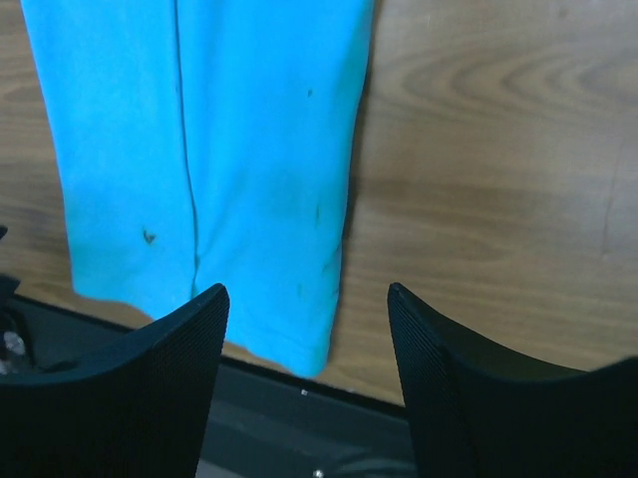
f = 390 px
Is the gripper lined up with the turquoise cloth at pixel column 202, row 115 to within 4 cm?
nope
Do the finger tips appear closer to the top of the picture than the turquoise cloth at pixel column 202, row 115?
nope
